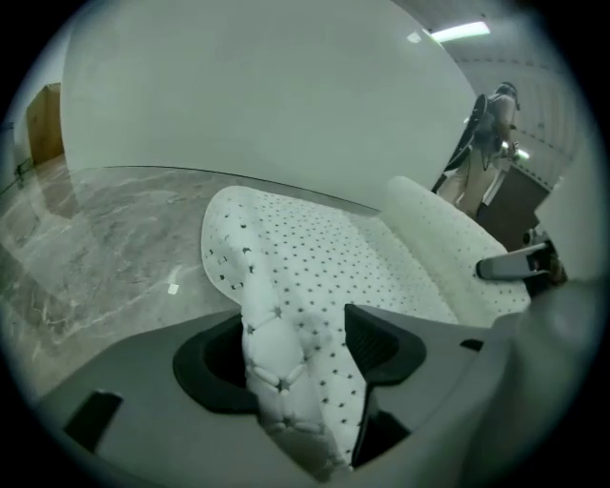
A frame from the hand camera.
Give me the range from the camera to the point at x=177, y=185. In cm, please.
20.8 cm
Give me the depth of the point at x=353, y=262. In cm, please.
19.1 cm
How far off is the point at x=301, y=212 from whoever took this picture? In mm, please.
252 mm
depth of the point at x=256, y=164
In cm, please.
29.6 cm
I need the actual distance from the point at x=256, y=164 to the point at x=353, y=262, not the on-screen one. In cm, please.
28.7 cm
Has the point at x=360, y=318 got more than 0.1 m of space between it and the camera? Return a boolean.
false
